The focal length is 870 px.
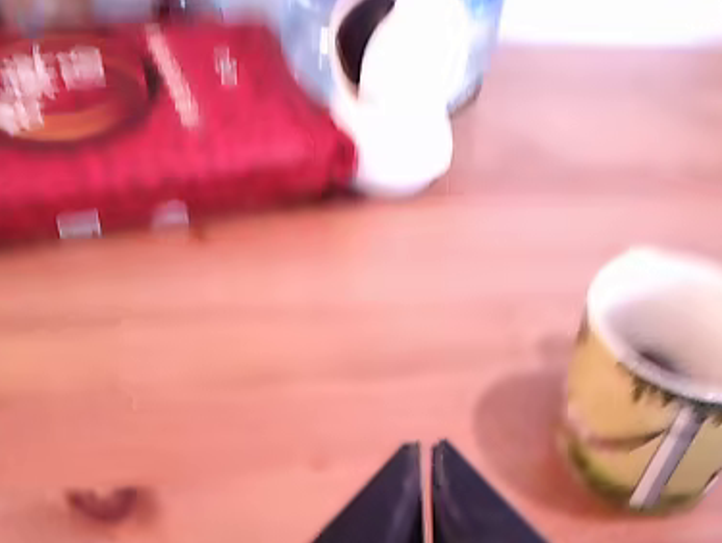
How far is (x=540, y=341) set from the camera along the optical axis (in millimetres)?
436

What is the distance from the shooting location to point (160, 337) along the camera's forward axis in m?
0.409

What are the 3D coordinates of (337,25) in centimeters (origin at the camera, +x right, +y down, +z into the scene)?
(-1.3, -13.8, 49.1)

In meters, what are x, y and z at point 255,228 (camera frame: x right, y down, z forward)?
(-0.058, -0.024, 0.481)

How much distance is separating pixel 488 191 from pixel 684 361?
188 mm

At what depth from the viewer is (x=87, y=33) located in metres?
0.535

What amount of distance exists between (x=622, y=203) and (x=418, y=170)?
0.136m

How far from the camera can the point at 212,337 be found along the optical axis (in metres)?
0.413

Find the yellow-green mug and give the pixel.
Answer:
(678, 382)

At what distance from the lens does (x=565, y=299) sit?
18.24 inches

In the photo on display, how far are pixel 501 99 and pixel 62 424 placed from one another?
39.5 centimetres

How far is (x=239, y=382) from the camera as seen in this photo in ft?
1.292

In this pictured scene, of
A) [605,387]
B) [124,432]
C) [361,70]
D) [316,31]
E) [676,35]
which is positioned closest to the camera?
[605,387]

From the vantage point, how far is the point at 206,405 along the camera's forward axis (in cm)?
38.1

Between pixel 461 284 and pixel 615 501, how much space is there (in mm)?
147

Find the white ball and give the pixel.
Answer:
(399, 145)

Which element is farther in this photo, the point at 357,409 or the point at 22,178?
the point at 22,178

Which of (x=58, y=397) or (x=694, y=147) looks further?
(x=694, y=147)

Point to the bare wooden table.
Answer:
(153,386)

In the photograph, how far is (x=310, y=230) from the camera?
1.593ft

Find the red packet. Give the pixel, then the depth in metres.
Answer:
(104, 124), 0.466 metres
